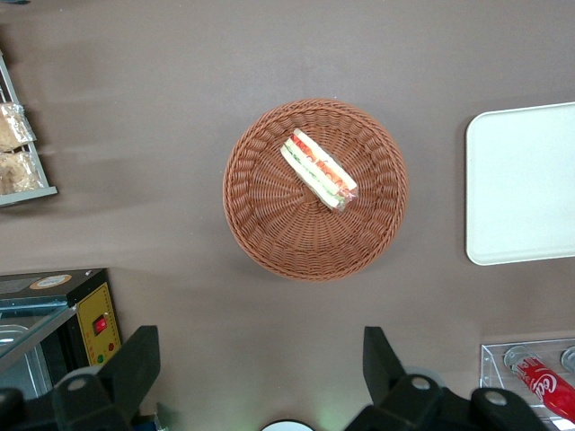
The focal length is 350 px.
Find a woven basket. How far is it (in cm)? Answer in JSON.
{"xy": [287, 238], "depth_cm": 61.5}
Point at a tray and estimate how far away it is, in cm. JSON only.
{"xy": [521, 183], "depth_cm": 59.2}
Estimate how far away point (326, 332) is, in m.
0.668
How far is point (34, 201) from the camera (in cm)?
62.3
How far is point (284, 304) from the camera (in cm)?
65.7
